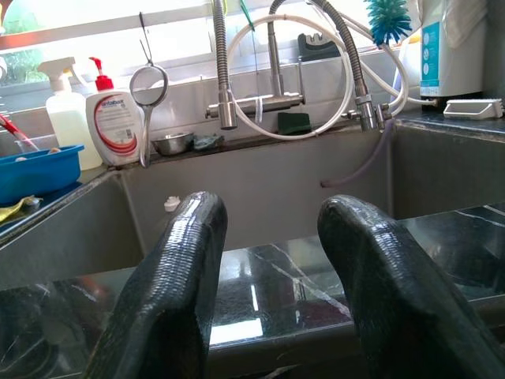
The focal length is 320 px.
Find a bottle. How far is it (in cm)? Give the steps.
Pixel: (65, 106)
Edges: (50, 119), (85, 110)
Span in pixels = sqrt((85 - 50)^2 + (119 - 110)^2) = 36 px
True span: about 6.7 cm
Depth = focal length * true span / span in pixels = 320 * 6.7 / 36 = 59.6 cm
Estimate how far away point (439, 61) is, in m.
0.518
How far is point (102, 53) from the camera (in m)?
0.609
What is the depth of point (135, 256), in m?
0.579
